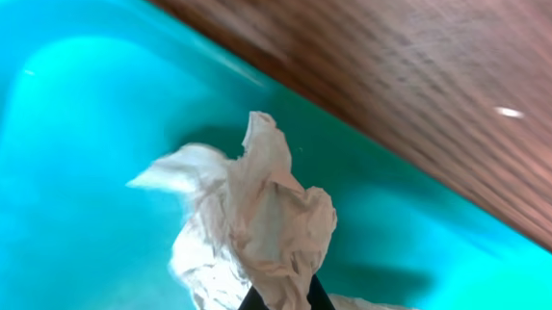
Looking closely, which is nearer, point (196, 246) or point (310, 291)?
point (310, 291)

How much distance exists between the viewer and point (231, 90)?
0.098m

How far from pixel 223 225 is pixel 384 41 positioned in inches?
2.97

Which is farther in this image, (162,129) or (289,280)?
(162,129)

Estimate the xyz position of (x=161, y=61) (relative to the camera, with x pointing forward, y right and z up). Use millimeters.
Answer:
(95, -34, 28)

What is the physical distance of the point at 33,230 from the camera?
0.120m

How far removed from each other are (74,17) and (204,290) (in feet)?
0.315

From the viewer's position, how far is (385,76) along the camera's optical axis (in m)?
0.096

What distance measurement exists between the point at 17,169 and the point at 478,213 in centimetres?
16.3

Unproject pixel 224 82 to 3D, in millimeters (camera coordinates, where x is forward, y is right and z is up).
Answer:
(97, -16, 22)

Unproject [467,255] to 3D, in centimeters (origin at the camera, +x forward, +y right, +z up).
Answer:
(11.3, 7.2, -3.8)

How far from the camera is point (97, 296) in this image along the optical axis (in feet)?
0.424

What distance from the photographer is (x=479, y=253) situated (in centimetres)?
11.2

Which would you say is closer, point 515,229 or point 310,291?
point 310,291

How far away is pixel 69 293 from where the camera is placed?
130 millimetres

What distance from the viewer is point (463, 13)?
8.9 cm

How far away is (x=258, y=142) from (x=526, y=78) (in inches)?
3.35

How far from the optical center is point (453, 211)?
10.7cm

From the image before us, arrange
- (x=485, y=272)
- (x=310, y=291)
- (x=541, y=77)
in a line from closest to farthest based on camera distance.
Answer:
(x=310, y=291) < (x=541, y=77) < (x=485, y=272)

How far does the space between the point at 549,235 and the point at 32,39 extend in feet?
0.601

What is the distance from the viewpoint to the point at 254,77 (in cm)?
9.7

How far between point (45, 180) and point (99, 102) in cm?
3.8

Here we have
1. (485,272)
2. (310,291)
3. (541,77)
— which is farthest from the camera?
(485,272)
